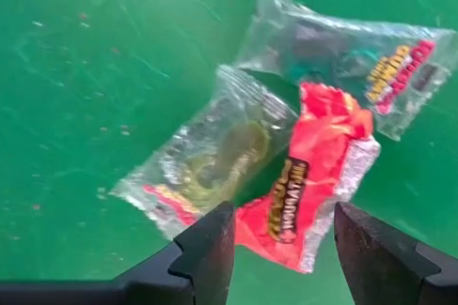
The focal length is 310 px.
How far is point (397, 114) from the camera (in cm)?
11.1
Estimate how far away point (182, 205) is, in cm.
13.4
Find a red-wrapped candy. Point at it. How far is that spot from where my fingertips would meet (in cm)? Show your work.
Where the fingertips would meet: pixel (294, 220), depth ≈ 10.9 cm
Red-wrapped candy: pixel (314, 163), depth ≈ 9.9 cm
Ahead = object depth − fingertip depth = 9.9 − 10.9 = -1.0 cm
Right of the fingertips ≈ 0.6 cm
Down from the fingertips ≈ -2.0 cm
Total distance = √(ahead² + right² + down²) = √((-1.0)² + 0.6² + (-2.0)²) = 2.3 cm
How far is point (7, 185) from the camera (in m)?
0.151
